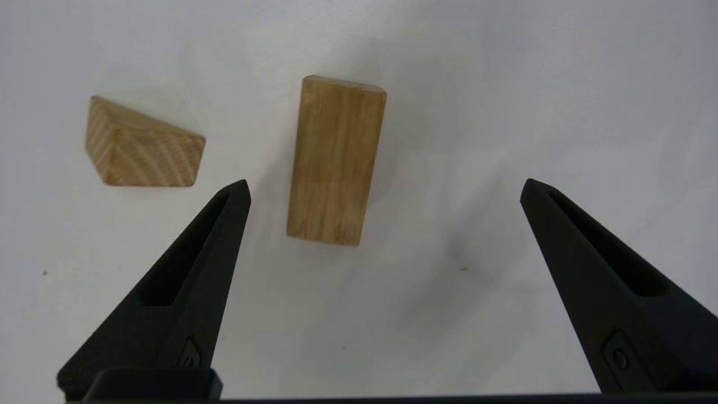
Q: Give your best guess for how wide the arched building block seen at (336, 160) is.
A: 1.1 inches
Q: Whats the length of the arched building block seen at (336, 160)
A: 2.4 inches
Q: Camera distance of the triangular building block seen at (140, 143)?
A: 5.4 inches
